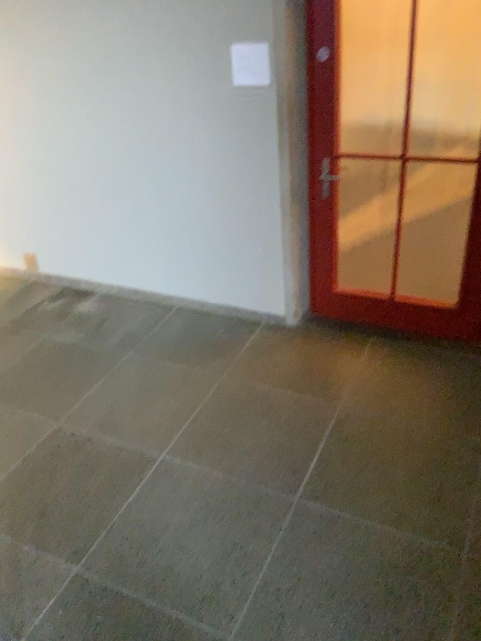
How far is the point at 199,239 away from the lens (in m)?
3.78

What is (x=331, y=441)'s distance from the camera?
2859 mm

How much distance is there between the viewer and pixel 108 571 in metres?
2.34

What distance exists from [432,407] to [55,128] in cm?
298

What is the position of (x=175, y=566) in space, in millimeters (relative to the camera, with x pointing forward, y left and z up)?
(2337, 268, -1008)

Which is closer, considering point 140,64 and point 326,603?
point 326,603

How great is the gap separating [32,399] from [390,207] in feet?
7.79

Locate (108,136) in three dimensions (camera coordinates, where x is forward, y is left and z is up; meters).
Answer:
(3.66, 0.85, 1.20)

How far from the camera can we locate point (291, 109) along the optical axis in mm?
3049

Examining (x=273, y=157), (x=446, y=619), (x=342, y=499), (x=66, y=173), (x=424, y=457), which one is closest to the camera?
(x=446, y=619)

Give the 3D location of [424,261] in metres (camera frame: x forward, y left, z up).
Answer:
(3.37, -1.10, 0.35)

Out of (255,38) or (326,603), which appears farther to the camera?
(255,38)

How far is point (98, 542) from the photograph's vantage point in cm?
247

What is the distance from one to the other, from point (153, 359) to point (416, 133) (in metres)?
2.01

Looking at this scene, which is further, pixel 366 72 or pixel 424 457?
pixel 366 72

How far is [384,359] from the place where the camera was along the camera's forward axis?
339cm

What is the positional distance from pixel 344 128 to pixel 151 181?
4.27 ft

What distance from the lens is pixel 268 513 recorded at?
2.53 m

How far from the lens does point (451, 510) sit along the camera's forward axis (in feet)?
8.10

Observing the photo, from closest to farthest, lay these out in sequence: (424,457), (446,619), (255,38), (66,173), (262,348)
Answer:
1. (446,619)
2. (424,457)
3. (255,38)
4. (262,348)
5. (66,173)

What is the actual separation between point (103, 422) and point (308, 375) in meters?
1.19

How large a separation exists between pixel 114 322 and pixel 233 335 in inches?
35.2

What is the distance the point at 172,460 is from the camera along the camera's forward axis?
112 inches
